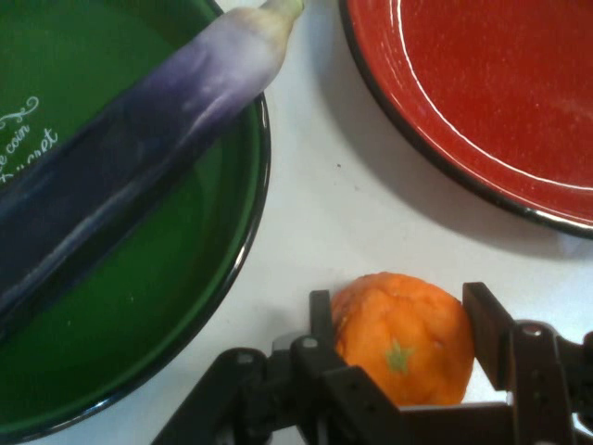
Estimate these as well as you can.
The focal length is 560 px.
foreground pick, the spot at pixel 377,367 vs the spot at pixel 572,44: The spot at pixel 377,367.
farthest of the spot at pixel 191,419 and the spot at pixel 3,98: The spot at pixel 3,98.
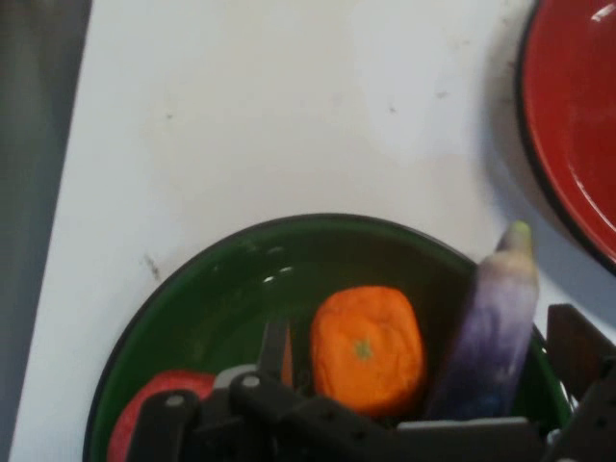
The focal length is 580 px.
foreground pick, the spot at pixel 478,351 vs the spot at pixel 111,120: The spot at pixel 478,351.
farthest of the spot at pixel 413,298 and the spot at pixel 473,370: The spot at pixel 413,298.
